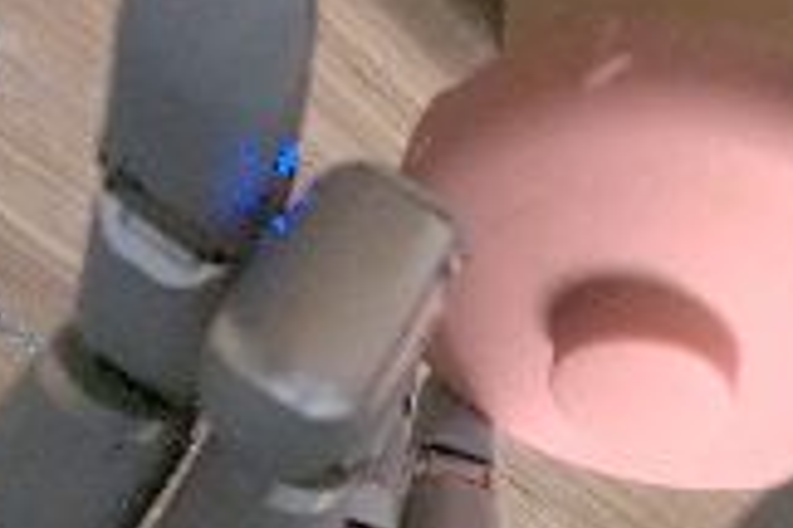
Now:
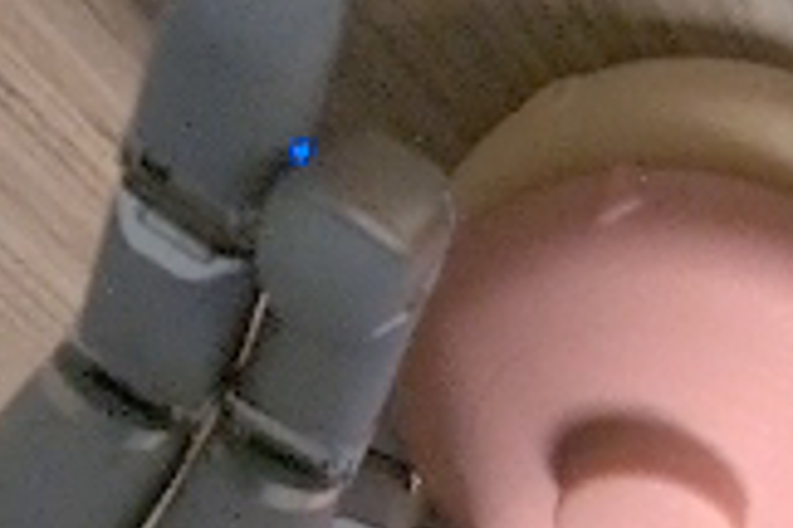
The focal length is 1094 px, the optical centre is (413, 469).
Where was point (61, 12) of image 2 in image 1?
out of view
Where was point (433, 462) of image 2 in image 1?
hidden
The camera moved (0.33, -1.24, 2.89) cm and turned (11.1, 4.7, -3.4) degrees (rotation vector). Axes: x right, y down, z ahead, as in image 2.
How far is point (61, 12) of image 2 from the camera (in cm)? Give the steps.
In image 1: out of view, so can't triangulate
Depth by eye ≈ 18.0 cm
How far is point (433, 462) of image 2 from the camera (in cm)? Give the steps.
In image 1: hidden, so can't triangulate
Depth by eye ≈ 15.3 cm
